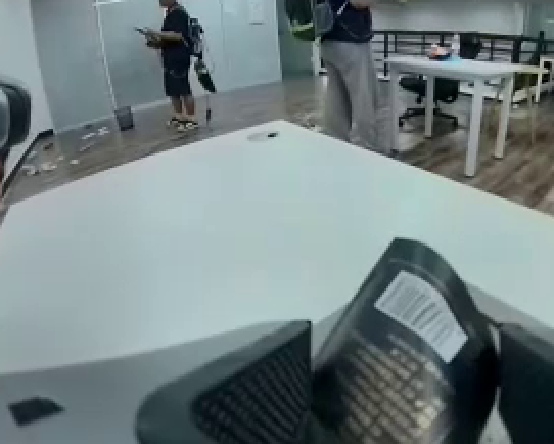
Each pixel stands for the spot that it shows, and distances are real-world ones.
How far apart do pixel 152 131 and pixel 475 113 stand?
375.4 centimetres

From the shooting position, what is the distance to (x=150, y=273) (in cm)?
32.6

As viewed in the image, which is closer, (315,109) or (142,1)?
(315,109)

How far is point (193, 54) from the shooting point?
10.688ft

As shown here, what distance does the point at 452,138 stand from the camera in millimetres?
2386

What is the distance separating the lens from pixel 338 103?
2049 millimetres

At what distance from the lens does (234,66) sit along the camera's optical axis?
5554 mm

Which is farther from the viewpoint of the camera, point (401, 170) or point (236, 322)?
point (401, 170)

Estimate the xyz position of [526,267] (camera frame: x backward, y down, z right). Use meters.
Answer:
(-0.214, 0.049, 0.213)

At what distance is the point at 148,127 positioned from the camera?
4.207 metres

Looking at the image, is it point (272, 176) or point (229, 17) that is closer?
point (272, 176)

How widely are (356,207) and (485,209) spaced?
0.153 meters

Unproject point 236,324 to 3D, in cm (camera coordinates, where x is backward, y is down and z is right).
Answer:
(-25.2, 7.9, -3.4)

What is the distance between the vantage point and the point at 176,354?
23.8 centimetres

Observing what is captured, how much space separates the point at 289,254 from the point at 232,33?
20.019 ft

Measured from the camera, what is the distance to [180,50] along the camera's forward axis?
3182 millimetres

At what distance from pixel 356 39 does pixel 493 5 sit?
461.6cm

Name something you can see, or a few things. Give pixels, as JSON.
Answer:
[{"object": "packet", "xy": [395, 410]}]
